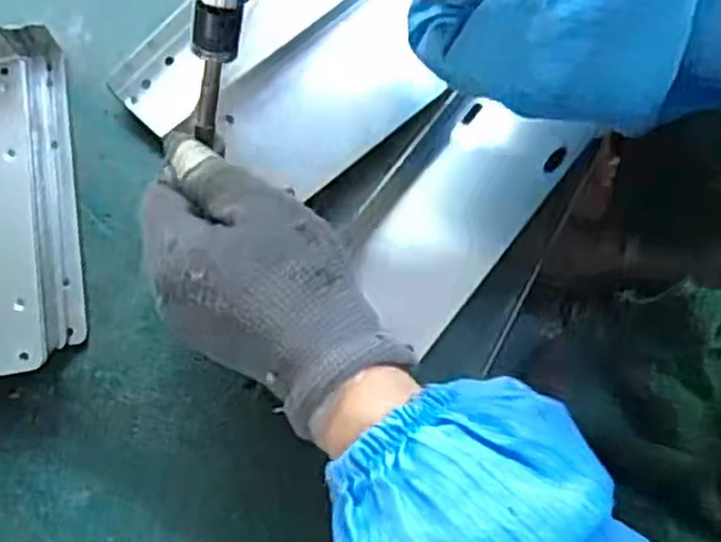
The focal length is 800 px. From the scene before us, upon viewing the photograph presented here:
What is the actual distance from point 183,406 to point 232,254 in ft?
0.381

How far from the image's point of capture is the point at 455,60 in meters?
0.308

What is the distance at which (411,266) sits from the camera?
1.250 feet

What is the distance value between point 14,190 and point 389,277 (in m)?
0.184

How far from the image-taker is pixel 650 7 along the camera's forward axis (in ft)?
0.946

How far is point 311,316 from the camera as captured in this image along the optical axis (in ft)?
0.943

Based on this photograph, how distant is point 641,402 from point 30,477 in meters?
0.385

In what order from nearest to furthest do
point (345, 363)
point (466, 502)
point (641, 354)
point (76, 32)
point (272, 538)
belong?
point (466, 502) < point (345, 363) < point (272, 538) < point (76, 32) < point (641, 354)

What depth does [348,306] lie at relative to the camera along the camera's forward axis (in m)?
0.292

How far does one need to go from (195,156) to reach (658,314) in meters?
0.359

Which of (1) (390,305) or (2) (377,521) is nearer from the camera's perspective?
(2) (377,521)

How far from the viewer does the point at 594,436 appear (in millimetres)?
501

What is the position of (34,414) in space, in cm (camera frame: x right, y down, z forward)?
(-15.9, 7.0, 37.4)

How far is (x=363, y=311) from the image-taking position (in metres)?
0.292

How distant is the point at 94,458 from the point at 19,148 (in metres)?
0.154

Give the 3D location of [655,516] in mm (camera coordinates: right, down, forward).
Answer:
(151, 128, 427)

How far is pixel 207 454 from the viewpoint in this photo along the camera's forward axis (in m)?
0.369

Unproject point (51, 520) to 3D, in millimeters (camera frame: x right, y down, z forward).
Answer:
(-146, 118, 362)

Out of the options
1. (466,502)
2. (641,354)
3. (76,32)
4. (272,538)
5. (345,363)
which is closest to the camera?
(466,502)

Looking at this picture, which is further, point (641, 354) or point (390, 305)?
point (641, 354)

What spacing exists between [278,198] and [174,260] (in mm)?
46

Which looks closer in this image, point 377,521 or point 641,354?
point 377,521

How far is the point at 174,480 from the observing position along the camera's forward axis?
1.200ft
